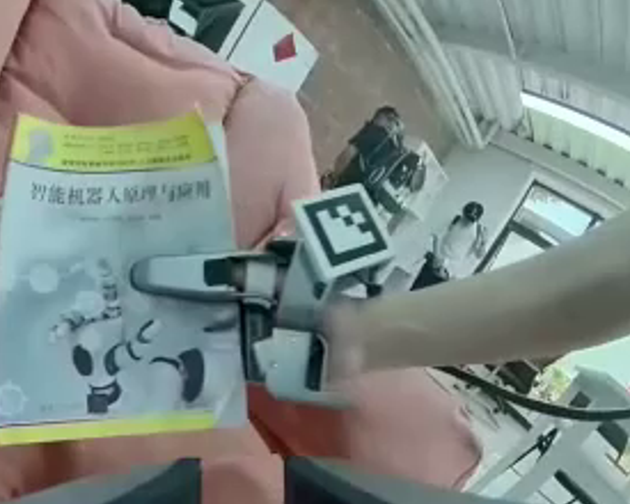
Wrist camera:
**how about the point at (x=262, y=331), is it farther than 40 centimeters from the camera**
no

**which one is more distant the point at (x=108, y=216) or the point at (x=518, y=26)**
the point at (x=518, y=26)

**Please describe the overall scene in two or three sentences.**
A book with a pale cover and yellow bands is held by a grey gripper bearing a black-and-white square marker, against pink fabric. An arm extends in from the right, and the dark tips of another gripper appear at the bottom edge. In the background, people can be seen in an indoor space with a bright ceiling light.

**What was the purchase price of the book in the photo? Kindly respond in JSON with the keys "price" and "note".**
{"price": null, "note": "The purchase price of the book cannot be determined from the photo."}

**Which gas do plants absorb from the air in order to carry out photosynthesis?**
Plants absorb carbon dioxide from the air for photosynthesis.

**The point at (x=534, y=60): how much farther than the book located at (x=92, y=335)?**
246 centimeters

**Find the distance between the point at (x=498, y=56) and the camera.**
289 centimeters

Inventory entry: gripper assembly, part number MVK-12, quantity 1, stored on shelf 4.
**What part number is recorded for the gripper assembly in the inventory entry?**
The recorded part number is MVK-12.

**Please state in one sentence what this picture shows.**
The picture shows a gripper holding a book with a robot on its cover in front of pink fabric, with an indoor room and people in the background.

